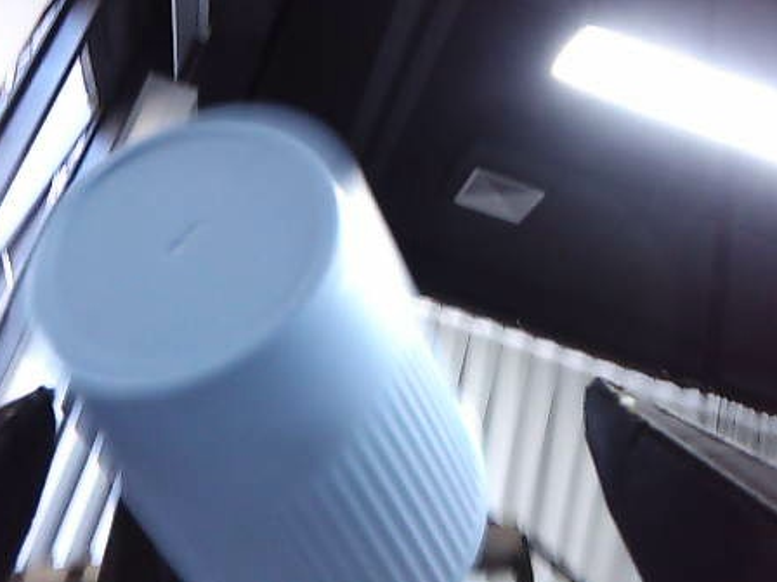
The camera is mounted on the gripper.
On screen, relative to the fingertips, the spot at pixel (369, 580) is lower.
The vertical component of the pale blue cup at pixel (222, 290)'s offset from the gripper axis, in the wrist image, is 25 millimeters up.
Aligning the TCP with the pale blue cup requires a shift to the left.
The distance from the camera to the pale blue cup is 116 millimeters.
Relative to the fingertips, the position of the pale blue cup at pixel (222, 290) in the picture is higher.
